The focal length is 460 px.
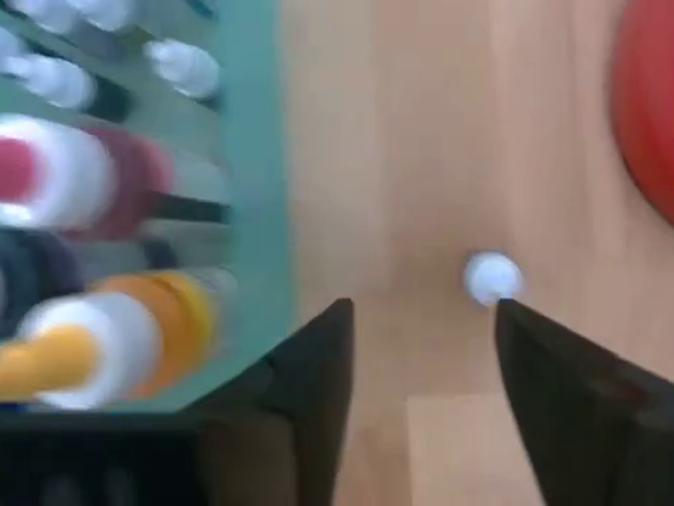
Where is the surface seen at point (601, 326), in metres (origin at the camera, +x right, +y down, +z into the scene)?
(0.108, 0.030, 0.177)

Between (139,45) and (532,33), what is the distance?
0.575 ft

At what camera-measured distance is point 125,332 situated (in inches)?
4.54

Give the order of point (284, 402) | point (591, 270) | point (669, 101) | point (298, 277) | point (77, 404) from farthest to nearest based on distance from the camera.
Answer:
point (298, 277), point (591, 270), point (669, 101), point (77, 404), point (284, 402)

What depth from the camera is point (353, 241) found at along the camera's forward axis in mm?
200

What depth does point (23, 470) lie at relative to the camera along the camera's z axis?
0.126ft

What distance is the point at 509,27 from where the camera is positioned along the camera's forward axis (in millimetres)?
182

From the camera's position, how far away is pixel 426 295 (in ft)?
0.633

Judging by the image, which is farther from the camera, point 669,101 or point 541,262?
point 541,262

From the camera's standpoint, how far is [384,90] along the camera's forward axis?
0.194 metres

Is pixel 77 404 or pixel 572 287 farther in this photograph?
pixel 572 287

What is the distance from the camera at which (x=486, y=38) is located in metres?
0.184

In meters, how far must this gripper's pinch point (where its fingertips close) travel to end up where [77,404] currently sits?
0.083

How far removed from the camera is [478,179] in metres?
0.186

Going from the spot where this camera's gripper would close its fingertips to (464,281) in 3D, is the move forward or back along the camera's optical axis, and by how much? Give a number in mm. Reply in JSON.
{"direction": "forward", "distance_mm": 81}

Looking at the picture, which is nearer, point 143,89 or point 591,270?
point 591,270

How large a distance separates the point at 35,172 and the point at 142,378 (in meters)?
0.056

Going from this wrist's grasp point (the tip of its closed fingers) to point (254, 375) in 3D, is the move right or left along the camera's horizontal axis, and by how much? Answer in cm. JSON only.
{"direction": "left", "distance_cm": 3.2}

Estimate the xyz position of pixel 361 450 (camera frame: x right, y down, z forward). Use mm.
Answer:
(11, 87, 202)

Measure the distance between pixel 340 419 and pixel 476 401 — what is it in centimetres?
11.4

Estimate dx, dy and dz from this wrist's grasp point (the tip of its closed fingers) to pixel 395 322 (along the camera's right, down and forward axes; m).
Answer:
(0.006, 0.011, 0.089)

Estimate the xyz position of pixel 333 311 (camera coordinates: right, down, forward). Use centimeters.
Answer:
(-0.1, 1.2, 9.7)

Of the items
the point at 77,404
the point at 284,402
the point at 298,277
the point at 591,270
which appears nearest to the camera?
the point at 284,402

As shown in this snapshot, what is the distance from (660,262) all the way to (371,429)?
0.455 ft

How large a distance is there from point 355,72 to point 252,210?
0.076 m

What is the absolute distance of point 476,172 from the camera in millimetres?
186

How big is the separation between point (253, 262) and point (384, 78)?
9.9 centimetres
